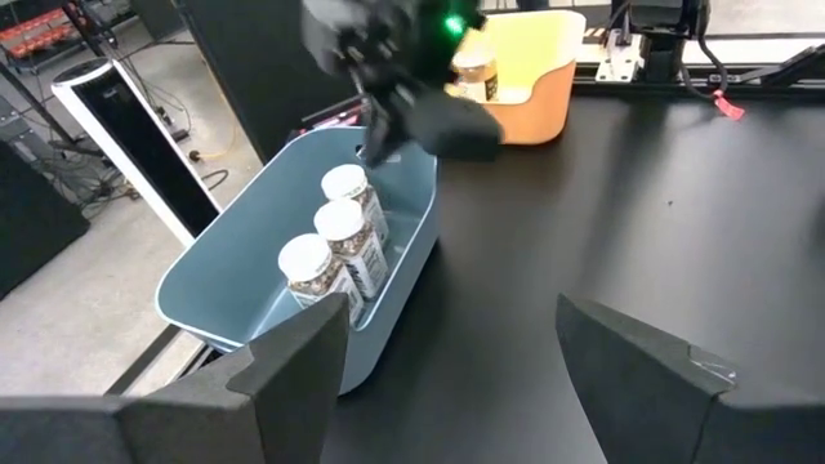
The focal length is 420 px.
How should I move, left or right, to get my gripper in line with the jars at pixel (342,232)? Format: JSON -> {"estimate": "left"}
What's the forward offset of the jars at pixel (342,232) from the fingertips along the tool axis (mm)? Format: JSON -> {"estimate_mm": 262}
